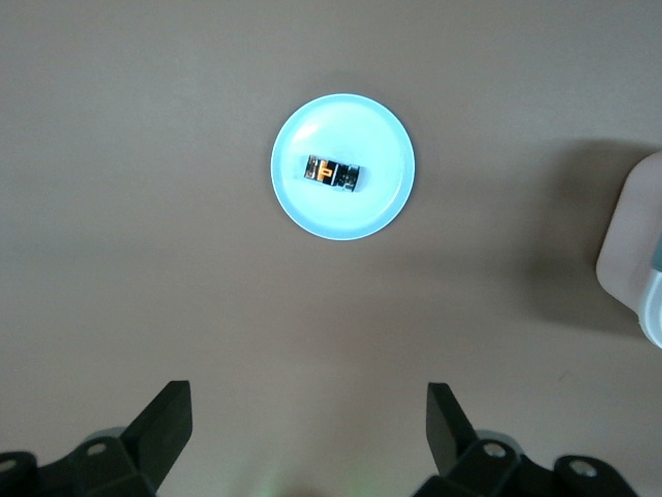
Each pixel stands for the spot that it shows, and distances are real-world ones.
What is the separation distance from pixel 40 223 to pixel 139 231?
145 mm

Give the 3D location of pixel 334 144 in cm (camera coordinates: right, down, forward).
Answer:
(0.0, -14.1, 52.1)

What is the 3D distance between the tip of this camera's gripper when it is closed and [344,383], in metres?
0.473

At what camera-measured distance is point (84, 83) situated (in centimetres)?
52.1

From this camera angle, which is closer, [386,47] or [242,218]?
[386,47]

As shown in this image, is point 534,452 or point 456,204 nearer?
point 456,204

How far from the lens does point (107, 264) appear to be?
1.916 ft

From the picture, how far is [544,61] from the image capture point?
488 millimetres

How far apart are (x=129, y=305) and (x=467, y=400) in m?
0.532

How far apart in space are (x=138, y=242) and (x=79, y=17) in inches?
11.57

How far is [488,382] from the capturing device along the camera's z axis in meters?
0.604

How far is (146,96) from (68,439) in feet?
1.883

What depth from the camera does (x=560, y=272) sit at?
1.821ft

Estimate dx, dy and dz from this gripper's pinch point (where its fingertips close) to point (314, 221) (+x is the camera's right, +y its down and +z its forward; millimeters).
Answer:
(-16, -106, 383)

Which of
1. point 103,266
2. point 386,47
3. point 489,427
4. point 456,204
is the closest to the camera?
point 386,47

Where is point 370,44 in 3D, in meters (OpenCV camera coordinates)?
(0.045, -0.258, 0.493)

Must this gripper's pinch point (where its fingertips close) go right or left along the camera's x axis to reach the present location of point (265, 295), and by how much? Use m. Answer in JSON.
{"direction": "left", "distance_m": 0.090}

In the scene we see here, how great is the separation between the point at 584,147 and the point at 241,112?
0.446 metres

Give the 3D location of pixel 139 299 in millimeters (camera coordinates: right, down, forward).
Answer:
(-292, 70, 596)

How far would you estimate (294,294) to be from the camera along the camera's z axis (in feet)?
1.911

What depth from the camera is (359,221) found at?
0.546 metres

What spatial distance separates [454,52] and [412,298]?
0.326 meters

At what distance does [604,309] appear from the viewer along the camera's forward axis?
0.565 meters

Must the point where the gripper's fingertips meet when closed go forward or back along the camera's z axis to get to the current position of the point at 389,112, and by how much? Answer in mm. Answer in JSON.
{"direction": "forward", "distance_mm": 331}

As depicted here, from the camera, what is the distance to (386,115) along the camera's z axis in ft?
1.642

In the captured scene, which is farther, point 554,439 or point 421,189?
point 554,439

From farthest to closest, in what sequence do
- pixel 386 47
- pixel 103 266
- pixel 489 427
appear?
1. pixel 489 427
2. pixel 103 266
3. pixel 386 47
